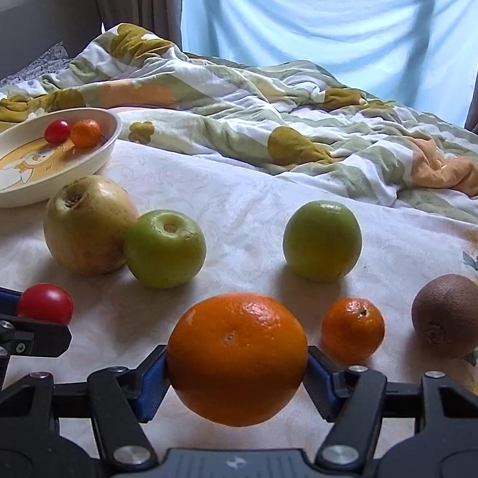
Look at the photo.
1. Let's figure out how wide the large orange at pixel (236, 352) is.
48 millimeters.
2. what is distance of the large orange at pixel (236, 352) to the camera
110 millimeters.
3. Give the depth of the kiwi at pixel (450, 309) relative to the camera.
175 millimeters.
